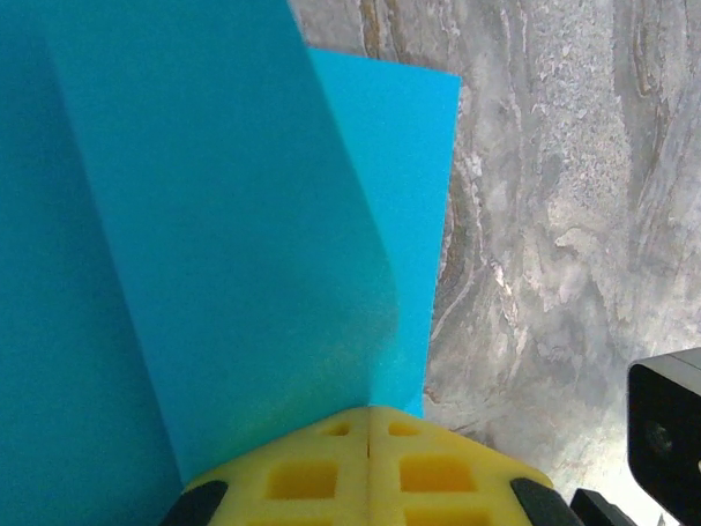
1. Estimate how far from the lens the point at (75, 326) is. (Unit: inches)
2.1
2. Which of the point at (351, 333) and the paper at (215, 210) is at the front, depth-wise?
paper at (215, 210)
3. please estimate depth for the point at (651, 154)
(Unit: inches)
7.5
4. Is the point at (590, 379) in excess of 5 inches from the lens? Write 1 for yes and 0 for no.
1
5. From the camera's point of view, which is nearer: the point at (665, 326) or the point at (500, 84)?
point at (500, 84)
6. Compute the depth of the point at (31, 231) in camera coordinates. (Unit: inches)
1.8
